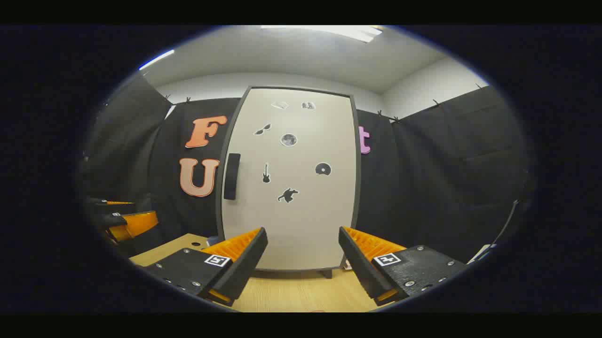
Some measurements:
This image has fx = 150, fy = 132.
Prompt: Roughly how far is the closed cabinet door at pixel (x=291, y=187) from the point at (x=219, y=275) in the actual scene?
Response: About 315 millimetres apart.

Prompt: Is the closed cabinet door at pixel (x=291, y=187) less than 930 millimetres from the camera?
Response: yes

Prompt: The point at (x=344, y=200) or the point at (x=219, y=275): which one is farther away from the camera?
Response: Probably the point at (x=344, y=200).

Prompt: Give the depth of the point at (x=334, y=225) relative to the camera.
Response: Close to 378 millimetres.

